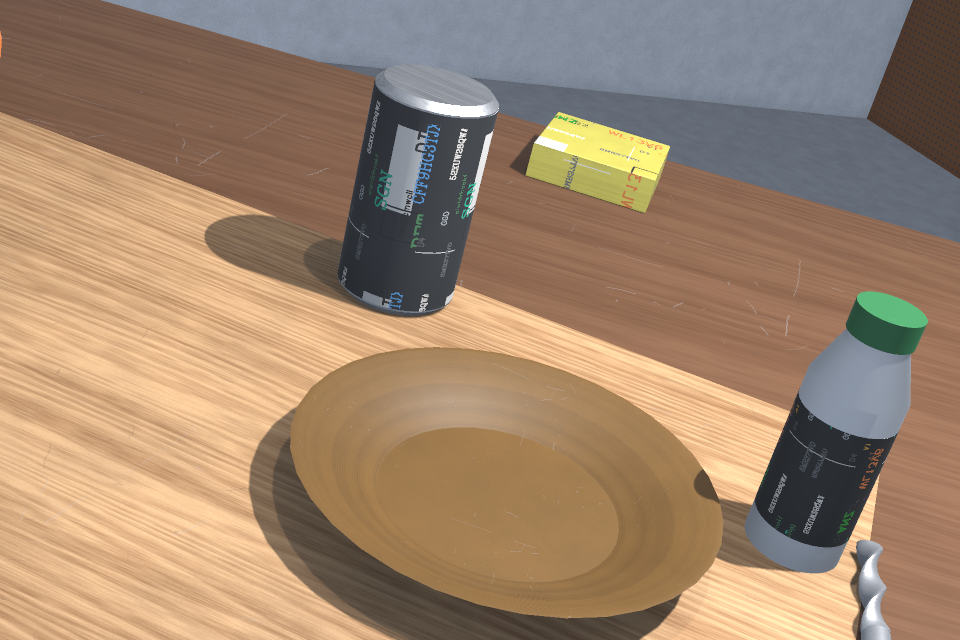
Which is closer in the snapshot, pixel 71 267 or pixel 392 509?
pixel 392 509

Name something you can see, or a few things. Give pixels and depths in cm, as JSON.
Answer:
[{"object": "box", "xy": [598, 161], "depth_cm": 89.3}, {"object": "plate", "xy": [506, 482], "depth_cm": 55.8}]

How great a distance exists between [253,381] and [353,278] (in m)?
0.107

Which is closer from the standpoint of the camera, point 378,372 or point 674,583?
point 674,583

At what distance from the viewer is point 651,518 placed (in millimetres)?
549

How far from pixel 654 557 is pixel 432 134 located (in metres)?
0.240

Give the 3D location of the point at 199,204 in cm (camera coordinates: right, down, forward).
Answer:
(-16.7, -6.9, 74.4)

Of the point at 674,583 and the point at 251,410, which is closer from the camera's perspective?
the point at 674,583

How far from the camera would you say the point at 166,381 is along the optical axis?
0.574 meters

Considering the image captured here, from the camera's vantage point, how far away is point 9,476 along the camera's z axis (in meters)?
0.492

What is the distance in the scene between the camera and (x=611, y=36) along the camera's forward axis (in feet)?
14.121

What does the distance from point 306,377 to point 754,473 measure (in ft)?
0.741

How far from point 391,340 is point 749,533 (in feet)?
0.682

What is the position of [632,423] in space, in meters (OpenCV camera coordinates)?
(0.073, 0.049, 0.597)

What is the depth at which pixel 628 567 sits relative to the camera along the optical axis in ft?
1.693

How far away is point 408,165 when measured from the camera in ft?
2.086

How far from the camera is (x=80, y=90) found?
861 mm

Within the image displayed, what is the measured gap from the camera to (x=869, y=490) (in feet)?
1.783
